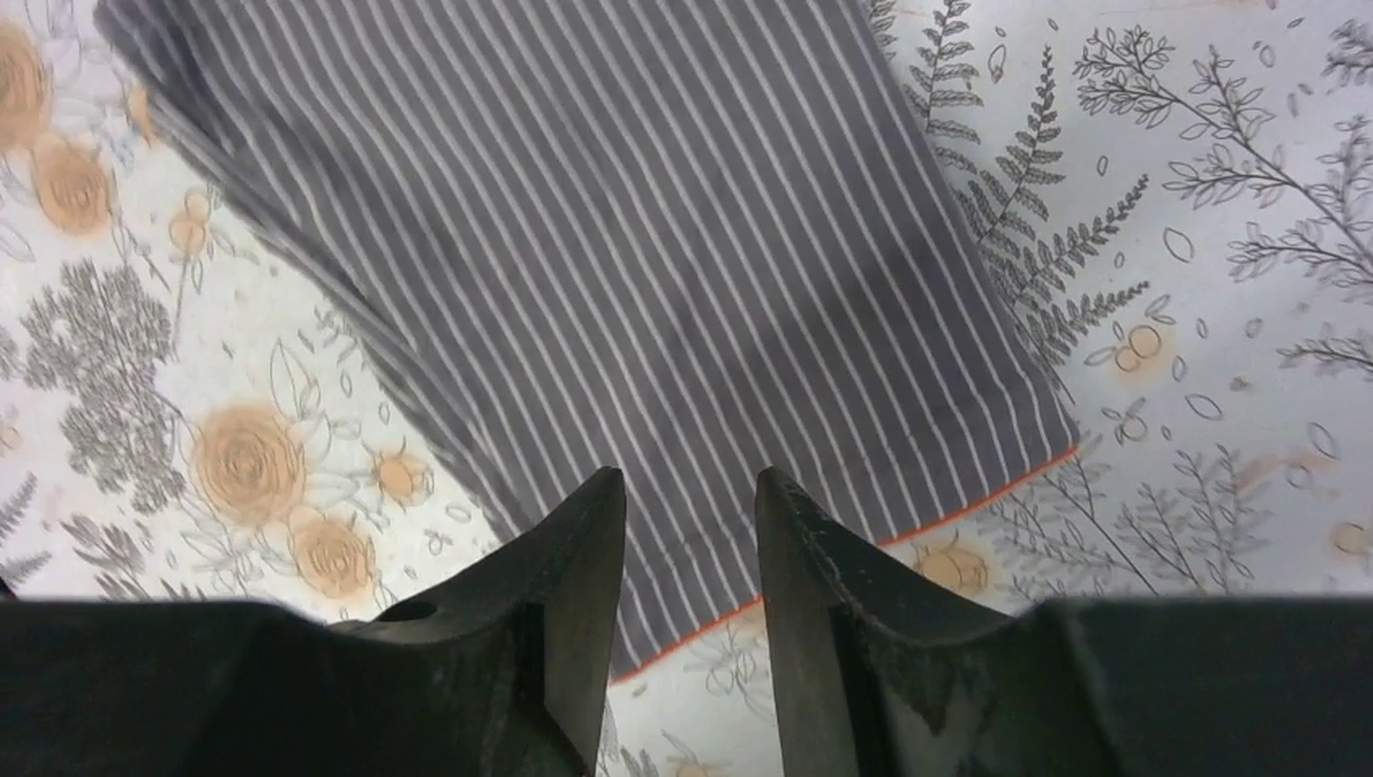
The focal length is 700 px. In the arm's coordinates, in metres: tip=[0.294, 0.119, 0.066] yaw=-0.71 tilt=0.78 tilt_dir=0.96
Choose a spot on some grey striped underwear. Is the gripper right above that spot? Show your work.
Grey striped underwear: at (603, 195)
Where the gripper would land: (712, 436)
Offset right in the image ≈ -0.032 m
Offset up in the image ≈ 0.071 m
Image right, in the arm's axes = (cos(yaw), sin(yaw)) = (cos(-0.71), sin(-0.71)) = (0.758, -0.652)
Image up, in the arm's axes = (-sin(yaw), cos(yaw)) = (0.652, 0.758)
Move = offset right · image right + offset up · image up = -0.032 · (0.758, -0.652) + 0.071 · (0.652, 0.758) = (0.022, 0.075) m
Goal = tip + move = (0.294, 0.119) + (0.022, 0.075) = (0.316, 0.194) m
Length of the move = √(0.022² + 0.075²) = 0.078 m
Lined up (within 0.02 m)? 0.078 ≥ 0.02, so no
